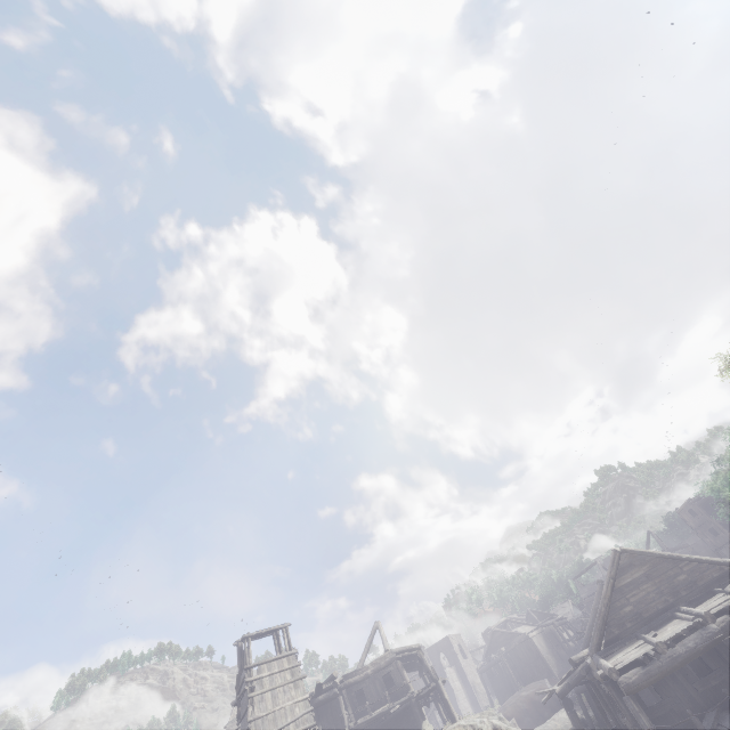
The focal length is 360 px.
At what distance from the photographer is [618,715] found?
18.0 m

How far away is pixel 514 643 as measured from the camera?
54.5 metres

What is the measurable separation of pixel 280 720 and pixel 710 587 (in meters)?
23.6

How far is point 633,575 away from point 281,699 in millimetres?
21016

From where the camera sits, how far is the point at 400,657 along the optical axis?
3108 centimetres

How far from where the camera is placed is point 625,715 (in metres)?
15.3

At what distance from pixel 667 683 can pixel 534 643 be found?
47.3m

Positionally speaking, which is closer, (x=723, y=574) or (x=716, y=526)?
(x=723, y=574)

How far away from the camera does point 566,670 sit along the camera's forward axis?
51312 millimetres

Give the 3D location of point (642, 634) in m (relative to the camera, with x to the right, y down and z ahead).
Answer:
(12.42, 12.07, 16.33)

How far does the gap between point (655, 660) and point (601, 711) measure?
16538mm

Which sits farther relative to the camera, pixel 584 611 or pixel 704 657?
pixel 584 611

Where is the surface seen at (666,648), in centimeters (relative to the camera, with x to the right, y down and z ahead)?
(1222, 1148, 1478)

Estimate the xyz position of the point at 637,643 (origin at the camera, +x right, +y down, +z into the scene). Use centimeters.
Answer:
(1193, 1223, 1600)

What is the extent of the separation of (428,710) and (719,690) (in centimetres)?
5267

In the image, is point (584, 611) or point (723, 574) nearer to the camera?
point (723, 574)

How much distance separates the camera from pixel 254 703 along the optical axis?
2123 cm

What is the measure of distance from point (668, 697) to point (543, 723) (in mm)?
31095

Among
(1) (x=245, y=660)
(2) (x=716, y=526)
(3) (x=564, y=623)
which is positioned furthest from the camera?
(3) (x=564, y=623)

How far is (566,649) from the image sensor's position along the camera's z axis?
56531 mm

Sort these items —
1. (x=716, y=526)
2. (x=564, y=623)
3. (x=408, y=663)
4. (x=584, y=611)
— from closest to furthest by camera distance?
1. (x=408, y=663)
2. (x=716, y=526)
3. (x=584, y=611)
4. (x=564, y=623)

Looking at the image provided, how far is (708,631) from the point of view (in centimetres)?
1458

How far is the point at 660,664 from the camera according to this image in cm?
1454
